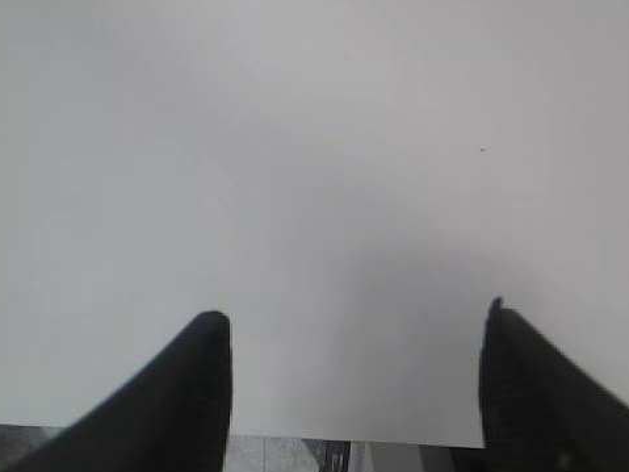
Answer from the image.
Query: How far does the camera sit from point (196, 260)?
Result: 336 millimetres.
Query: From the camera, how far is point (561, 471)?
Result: 83 millimetres.
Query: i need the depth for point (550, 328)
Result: 335 millimetres.
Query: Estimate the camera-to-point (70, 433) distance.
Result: 83 millimetres.
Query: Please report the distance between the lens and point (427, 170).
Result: 321 millimetres.
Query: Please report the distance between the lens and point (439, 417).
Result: 348 millimetres.
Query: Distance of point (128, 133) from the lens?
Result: 324 millimetres.
